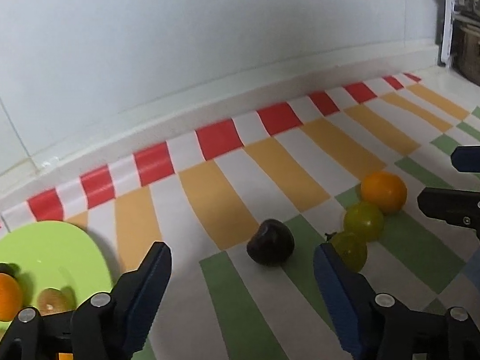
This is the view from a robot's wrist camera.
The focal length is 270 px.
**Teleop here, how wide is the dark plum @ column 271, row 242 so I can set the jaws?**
approx. 1.1 in

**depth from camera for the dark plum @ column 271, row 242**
approx. 6.4 in

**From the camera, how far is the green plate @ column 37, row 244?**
approx. 7.6 in

